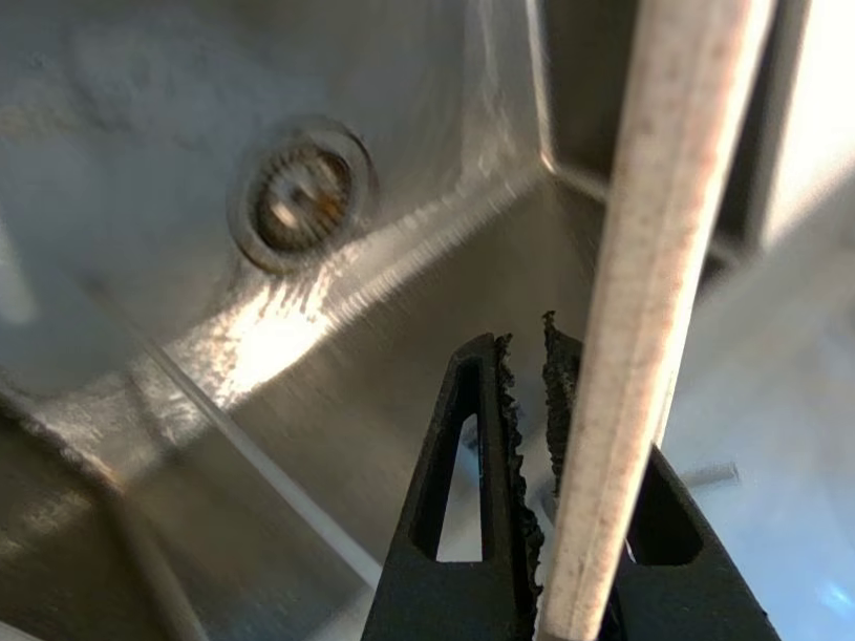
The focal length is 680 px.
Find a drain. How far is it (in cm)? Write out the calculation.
Position in the image: (295, 213)
Opposite edges: (244, 253), (361, 146)
Apparent size = √((361 − 244)² + (253 − 146)²) = 159 px
True size ≈ 11.6 cm
Depth = focal length × true size / apparent size = 680 × 11.6 / 159 = 49.6 cm
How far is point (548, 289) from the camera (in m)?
0.555
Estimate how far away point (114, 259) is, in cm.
42.1
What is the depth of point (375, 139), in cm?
50.3
